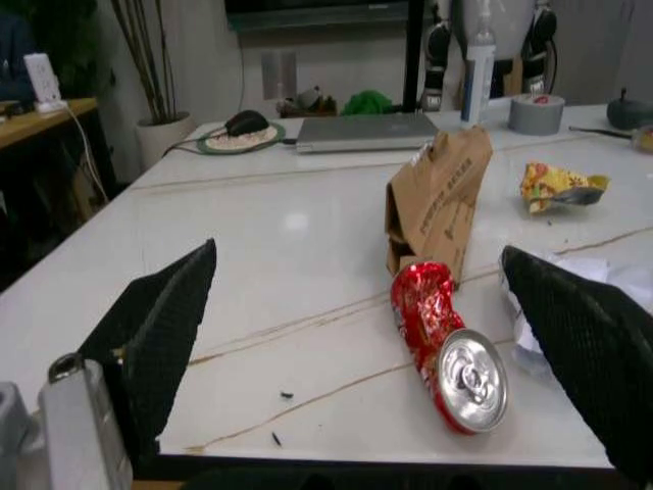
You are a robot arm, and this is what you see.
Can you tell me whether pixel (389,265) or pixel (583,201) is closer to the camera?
pixel (389,265)

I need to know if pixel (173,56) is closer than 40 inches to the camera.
No.

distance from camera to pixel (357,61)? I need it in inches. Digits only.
95.1

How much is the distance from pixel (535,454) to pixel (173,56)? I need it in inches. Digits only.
109.9

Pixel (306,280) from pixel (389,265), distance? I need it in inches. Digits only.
3.8

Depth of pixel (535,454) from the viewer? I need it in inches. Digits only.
8.8

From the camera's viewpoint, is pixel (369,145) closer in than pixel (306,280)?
No.

